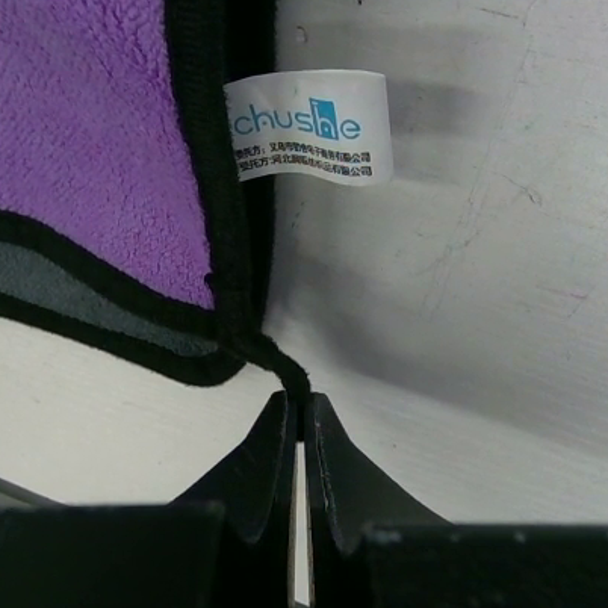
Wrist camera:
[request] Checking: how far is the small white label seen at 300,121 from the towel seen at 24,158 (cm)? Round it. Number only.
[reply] 8
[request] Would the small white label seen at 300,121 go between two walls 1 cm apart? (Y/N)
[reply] N.
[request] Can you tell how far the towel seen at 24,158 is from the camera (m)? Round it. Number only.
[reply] 0.15
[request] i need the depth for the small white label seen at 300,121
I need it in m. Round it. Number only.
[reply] 0.12
